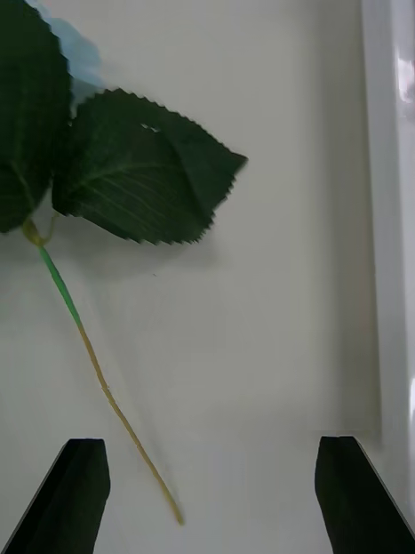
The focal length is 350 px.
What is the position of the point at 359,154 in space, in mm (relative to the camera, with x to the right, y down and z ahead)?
(93, -75, 213)

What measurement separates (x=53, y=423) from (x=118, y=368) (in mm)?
52

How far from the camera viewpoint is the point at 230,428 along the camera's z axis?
224 mm

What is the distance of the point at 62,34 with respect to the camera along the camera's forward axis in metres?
0.18

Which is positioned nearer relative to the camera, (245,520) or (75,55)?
(75,55)

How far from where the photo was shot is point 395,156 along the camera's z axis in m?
0.18

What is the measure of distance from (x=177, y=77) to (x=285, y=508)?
0.28m

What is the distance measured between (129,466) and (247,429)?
0.256ft

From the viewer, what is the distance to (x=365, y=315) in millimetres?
226

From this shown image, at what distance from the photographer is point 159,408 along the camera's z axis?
8.53 inches

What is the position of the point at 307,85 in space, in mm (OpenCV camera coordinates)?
(59, -113, 204)

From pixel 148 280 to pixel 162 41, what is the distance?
0.442 ft

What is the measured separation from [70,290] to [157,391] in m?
0.08

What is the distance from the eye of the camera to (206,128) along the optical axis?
20.0cm

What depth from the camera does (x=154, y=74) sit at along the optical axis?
0.19 meters

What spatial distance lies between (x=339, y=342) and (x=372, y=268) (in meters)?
0.05

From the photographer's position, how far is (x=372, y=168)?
19.1 cm

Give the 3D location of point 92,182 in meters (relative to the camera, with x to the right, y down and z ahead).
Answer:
(-0.054, -0.045, 0.165)

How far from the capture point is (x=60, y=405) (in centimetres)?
20.9
